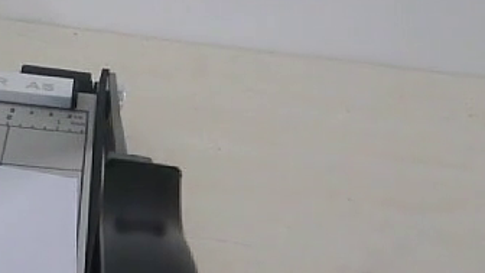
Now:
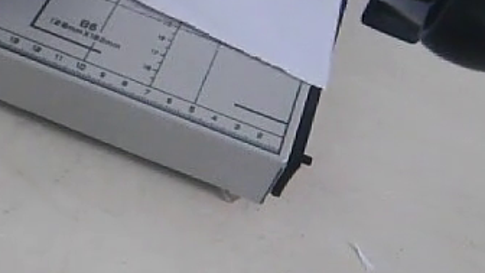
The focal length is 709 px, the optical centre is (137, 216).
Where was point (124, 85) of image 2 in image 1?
out of view
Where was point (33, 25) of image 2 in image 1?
out of view
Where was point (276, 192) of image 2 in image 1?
out of view
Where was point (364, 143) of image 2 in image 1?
out of view
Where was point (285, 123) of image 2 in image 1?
out of view
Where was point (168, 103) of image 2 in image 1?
out of view
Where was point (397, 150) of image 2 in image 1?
out of view
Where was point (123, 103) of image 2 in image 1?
out of view
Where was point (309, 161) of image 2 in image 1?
out of view
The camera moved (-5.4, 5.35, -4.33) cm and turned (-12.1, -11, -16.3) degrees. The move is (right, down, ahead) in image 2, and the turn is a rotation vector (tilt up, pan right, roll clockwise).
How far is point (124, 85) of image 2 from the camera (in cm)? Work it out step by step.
Same point in image 1: out of view, so can't triangulate
Depth ~ 30.2 cm
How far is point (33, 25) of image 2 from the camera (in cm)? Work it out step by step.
Same point in image 1: out of view, so can't triangulate
Depth ~ 31.3 cm
